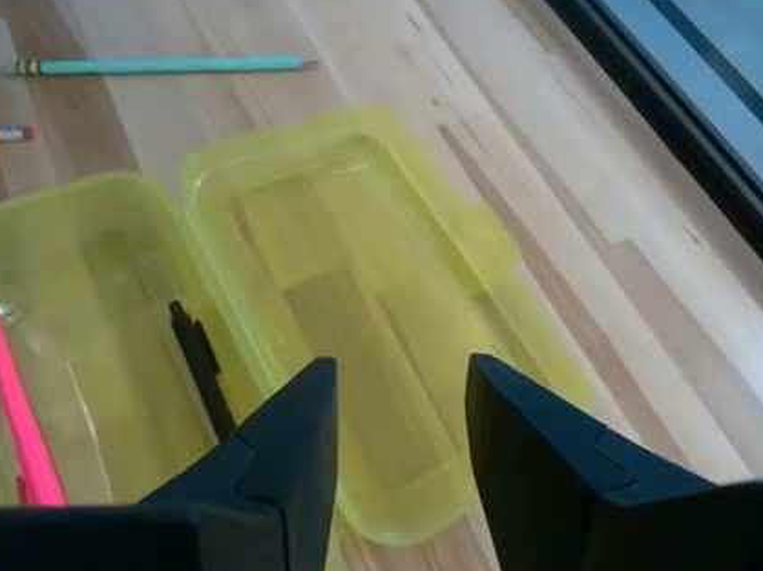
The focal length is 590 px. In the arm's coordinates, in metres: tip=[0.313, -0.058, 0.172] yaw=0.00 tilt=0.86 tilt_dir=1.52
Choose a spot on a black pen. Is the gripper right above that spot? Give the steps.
Black pen: at (199, 363)
Where the gripper would land: (343, 506)
Offset right in the image ≈ -0.070 m
Offset up in the image ≈ 0.063 m
Image right, in the arm's axes = (cos(yaw), sin(yaw)) = (cos(0.00), sin(0.00)) = (1.000, 0.000)
Image up, in the arm's axes = (-sin(yaw), cos(yaw)) = (0.000, 1.000)
Move = offset right × image right + offset up × image up = -0.070 × (1.000, 0.000) + 0.063 × (0.000, 1.000) = (-0.070, 0.063) m
Goal = tip + move = (0.313, -0.058) + (-0.070, 0.063) = (0.243, 0.005) m
Length of the move = √((-0.070)² + 0.063²) = 0.094 m
Lined up (within 0.02 m)? 0.094 ≥ 0.02, so no
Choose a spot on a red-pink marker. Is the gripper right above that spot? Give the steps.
Red-pink marker: at (19, 411)
Where the gripper would land: (343, 506)
Offset right in the image ≈ -0.146 m
Offset up in the image ≈ 0.035 m
Image right, in the arm's axes = (cos(yaw), sin(yaw)) = (cos(0.00), sin(0.00)) = (1.000, 0.000)
Image up, in the arm's axes = (-sin(yaw), cos(yaw)) = (0.000, 1.000)
Move = offset right × image right + offset up × image up = -0.146 × (1.000, 0.000) + 0.035 × (0.000, 1.000) = (-0.146, 0.035) m
Goal = tip + move = (0.313, -0.058) + (-0.146, 0.035) = (0.167, -0.023) m
Length of the move = √((-0.146)² + 0.035²) = 0.150 m
Lined up (within 0.02 m)? 0.150 ≥ 0.02, so no
